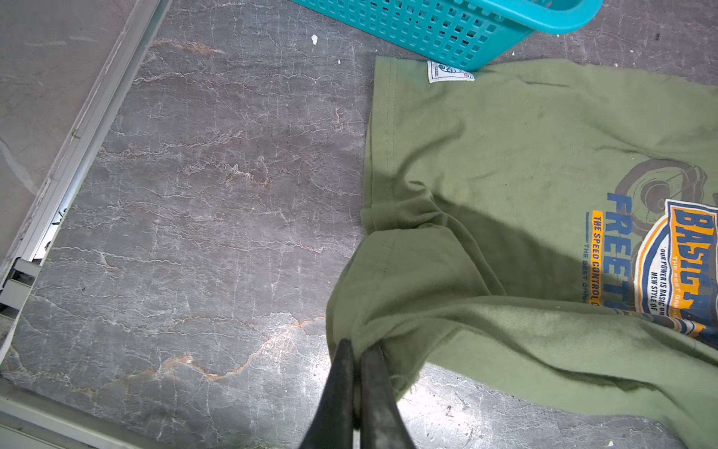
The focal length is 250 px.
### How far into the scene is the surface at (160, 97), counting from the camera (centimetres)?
about 24.9 cm

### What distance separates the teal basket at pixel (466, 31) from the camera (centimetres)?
about 20.7 cm

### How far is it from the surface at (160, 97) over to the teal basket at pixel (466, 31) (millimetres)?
about 291 mm

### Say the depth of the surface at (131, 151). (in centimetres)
about 24.2 cm

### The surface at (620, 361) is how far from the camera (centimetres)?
about 16.6 cm

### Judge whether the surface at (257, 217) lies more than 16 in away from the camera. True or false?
false

